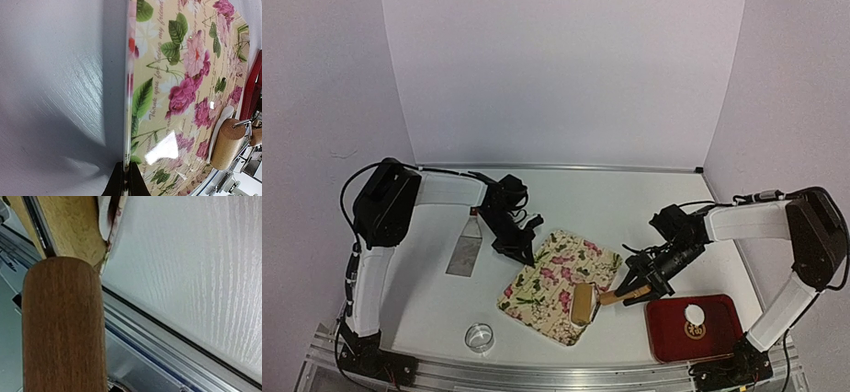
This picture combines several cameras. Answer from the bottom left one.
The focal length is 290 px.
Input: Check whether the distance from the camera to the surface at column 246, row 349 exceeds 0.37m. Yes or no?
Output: No.
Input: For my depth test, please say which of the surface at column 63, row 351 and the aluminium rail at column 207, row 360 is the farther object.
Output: The aluminium rail at column 207, row 360.
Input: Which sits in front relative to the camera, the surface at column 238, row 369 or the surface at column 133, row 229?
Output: The surface at column 133, row 229.
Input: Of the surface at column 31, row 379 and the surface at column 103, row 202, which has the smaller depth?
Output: The surface at column 31, row 379.
